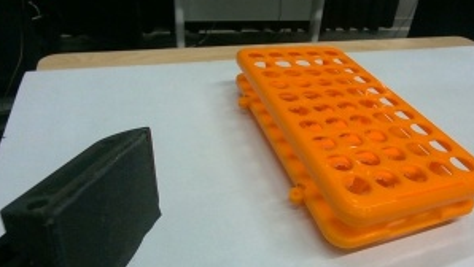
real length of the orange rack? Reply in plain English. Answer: The estimated length of the orange rack is 8.6 inches.
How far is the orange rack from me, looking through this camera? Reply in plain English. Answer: Seen from the camera, the orange rack lies at a depth of 9.0 inches.
